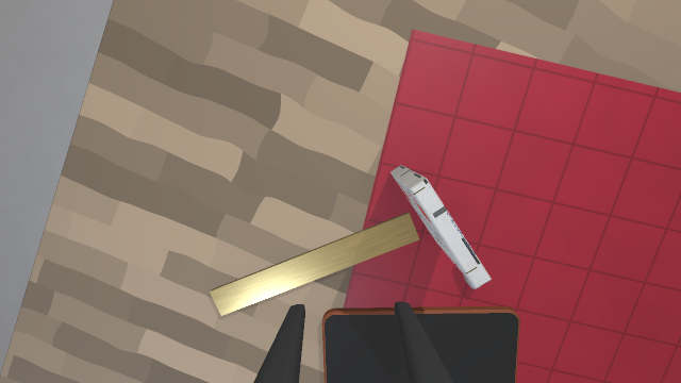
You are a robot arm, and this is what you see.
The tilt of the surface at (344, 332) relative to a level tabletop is 0 deg.
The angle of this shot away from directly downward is 9 deg.
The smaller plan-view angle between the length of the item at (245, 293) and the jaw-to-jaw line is 21 deg.
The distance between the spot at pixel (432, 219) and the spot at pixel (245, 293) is 0.168 metres.
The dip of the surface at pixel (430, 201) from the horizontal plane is 0 deg.
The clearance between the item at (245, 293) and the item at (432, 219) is 0.005 metres.
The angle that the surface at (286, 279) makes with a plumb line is 90 deg.
